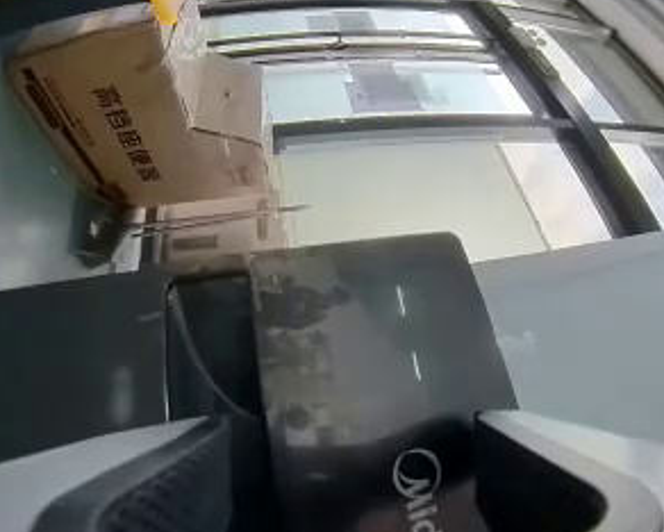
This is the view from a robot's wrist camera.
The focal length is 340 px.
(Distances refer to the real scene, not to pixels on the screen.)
Tell me how far it is between the spot at pixel (262, 158) and the spot at pixel (260, 169).
0.05 m.
How far is the spot at pixel (558, 173) from me, looking through this camera?
1.69 m.
Which is at a greater distance from the camera, the spot at pixel (262, 158) or the spot at pixel (262, 44)?
The spot at pixel (262, 44).
Report the depth value at the spot at pixel (410, 69).
2.00 m.
Depth reading at the spot at pixel (471, 92)?
1.95 m.
Please report the distance between the lens and the spot at pixel (599, 7).
2.80 m.
